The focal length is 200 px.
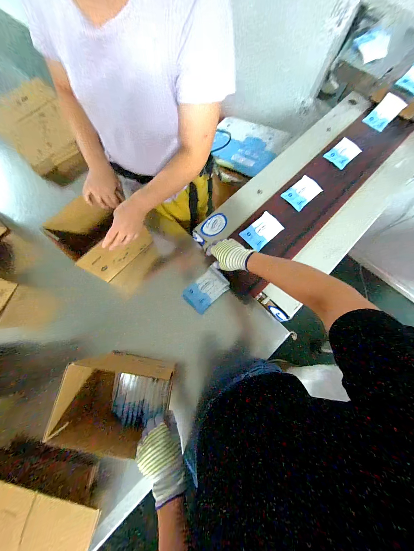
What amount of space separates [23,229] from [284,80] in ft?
5.211

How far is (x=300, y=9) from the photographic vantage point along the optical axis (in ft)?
3.256

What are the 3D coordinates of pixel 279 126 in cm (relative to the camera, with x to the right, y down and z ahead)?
(47.5, -97.2, 132.5)

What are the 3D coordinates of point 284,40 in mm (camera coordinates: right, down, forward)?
(415, -1258, 1097)

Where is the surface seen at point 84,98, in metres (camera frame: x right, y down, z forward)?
(-0.292, -0.422, 0.486)

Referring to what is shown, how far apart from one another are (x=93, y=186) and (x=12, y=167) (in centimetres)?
97.5

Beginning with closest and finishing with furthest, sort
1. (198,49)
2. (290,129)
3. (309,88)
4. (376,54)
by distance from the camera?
(198,49) < (376,54) < (309,88) < (290,129)

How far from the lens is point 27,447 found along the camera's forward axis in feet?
1.707

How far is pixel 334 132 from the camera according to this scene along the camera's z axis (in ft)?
2.939

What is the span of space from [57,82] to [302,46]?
1.241m

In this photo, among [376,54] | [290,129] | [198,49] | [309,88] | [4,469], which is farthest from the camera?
[290,129]

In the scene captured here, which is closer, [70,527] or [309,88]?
[70,527]

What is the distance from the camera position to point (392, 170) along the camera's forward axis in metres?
1.132

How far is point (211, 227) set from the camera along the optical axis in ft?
2.271

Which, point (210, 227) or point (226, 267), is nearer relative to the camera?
point (226, 267)

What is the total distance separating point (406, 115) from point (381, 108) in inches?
4.22

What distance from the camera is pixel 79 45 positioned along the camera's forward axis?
16.14 inches

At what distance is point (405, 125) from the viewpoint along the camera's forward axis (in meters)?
0.912

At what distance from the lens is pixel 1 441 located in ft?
1.614

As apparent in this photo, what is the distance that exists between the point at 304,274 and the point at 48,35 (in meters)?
0.733

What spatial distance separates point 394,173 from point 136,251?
1.444 metres

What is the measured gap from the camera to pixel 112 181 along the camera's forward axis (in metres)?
0.617
